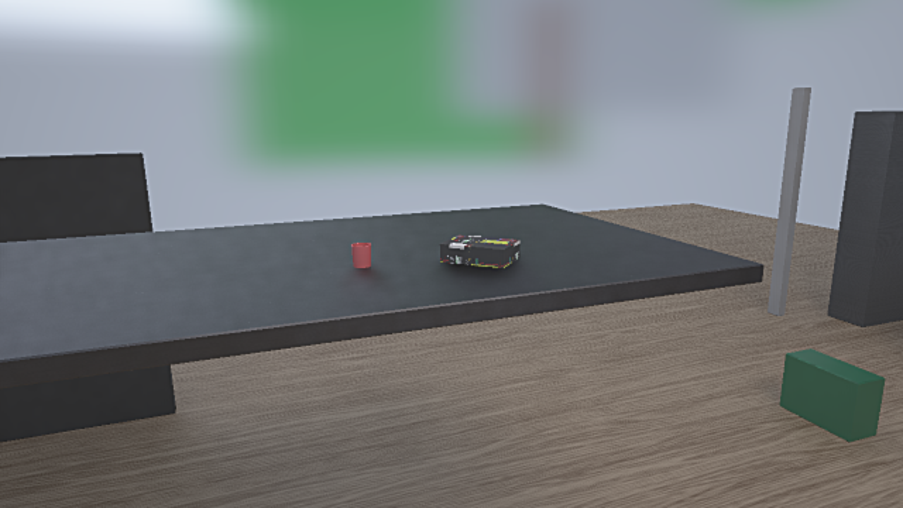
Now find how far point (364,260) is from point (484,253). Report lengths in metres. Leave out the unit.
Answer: 0.185
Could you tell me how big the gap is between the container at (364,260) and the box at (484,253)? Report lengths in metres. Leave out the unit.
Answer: 0.108
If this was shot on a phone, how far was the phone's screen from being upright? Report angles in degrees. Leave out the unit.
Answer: 13
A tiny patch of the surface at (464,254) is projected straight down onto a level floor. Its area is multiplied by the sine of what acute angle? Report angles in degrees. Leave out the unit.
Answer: 0
